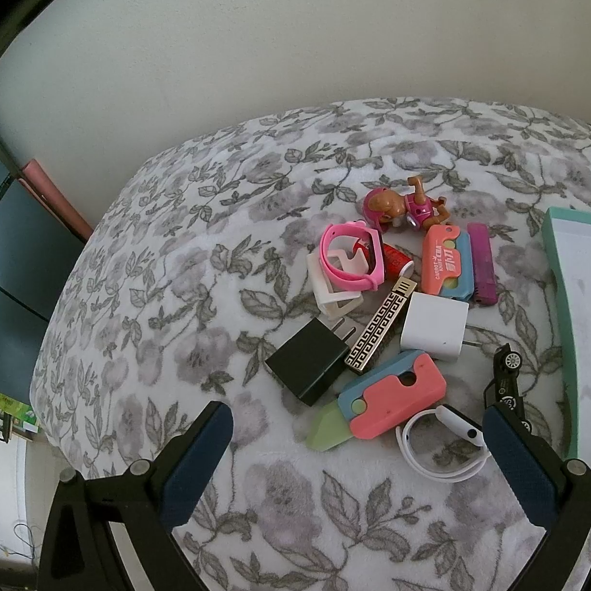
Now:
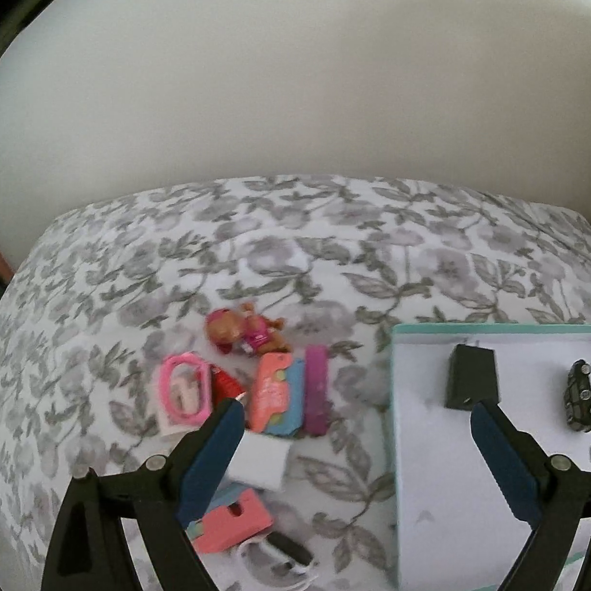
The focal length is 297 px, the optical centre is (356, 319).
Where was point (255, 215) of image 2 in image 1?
[386, 126]
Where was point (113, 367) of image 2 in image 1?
[243, 258]
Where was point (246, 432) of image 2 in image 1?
[420, 295]
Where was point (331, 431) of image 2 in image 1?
[500, 302]
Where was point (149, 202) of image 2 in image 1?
[261, 126]
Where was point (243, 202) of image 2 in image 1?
[369, 117]
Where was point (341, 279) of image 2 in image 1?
[486, 175]
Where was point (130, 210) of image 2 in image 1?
[240, 135]
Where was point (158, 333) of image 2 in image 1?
[299, 221]
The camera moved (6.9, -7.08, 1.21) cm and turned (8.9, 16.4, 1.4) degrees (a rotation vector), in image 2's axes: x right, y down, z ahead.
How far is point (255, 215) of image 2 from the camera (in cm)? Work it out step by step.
Match in image 1: (386, 126)
Lens distortion: too large to triangulate
Estimated depth ≈ 37.9 cm
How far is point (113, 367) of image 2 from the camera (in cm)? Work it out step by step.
Match in image 1: (243, 258)
Lens distortion: too large to triangulate
Estimated depth ≈ 24.4 cm
